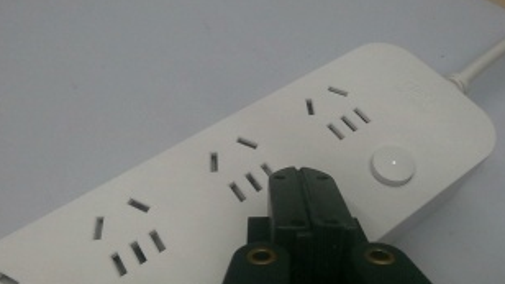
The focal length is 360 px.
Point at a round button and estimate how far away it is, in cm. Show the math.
Location: (392, 163)
Opposite edges: (378, 151), (407, 180)
Size in pixels = √((407 - 378)² + (180 - 151)²) = 41 px
Actual size ≈ 1.4 cm
Distance = focal length × actual size / size in pixels = 360 × 1.4 / 41 = 12.3 cm
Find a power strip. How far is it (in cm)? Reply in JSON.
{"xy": [158, 219], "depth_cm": 11.3}
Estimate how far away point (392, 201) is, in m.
0.12
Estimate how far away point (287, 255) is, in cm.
7.0
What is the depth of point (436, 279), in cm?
13.4
